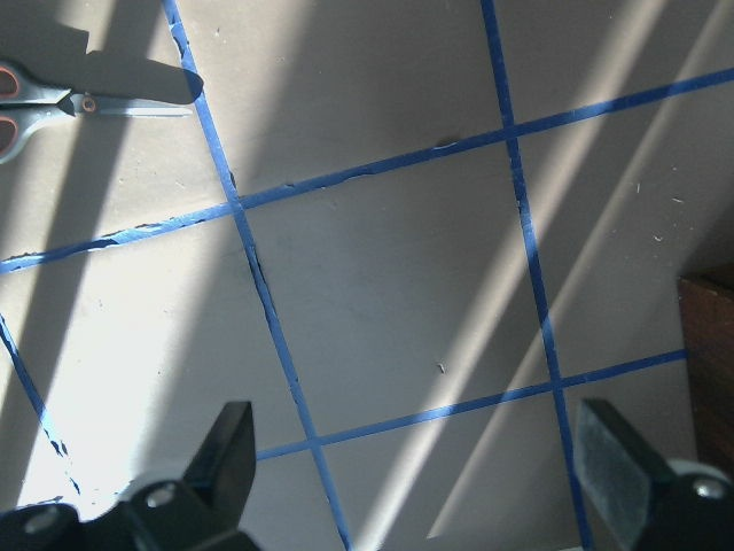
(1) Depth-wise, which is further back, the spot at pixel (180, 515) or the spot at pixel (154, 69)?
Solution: spot at pixel (154, 69)
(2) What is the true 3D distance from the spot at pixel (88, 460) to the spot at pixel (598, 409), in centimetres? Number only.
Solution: 52.6
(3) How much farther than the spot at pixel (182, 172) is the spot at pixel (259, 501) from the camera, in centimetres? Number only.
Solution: 8.9
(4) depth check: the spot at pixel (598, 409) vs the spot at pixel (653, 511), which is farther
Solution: spot at pixel (598, 409)
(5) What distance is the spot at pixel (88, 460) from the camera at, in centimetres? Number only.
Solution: 51.1
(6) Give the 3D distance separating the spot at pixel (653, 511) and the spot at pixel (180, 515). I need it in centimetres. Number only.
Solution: 8.7
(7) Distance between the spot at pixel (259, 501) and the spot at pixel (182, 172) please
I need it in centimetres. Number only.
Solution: 32.4
